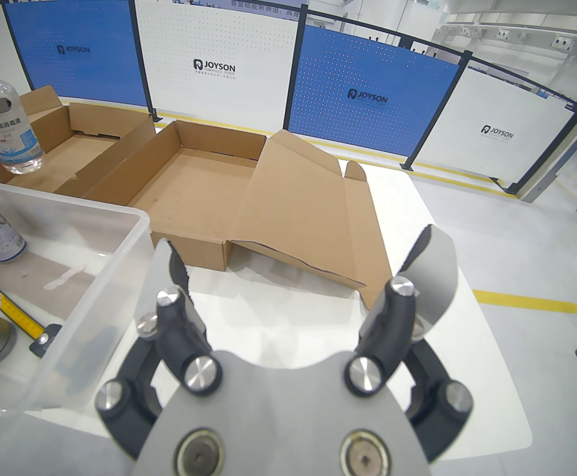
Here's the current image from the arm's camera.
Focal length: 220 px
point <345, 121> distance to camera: 223cm.
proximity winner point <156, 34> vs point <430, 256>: Point <430, 256>.
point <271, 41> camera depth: 181cm.
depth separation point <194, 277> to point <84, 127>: 18cm.
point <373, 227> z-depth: 42cm.
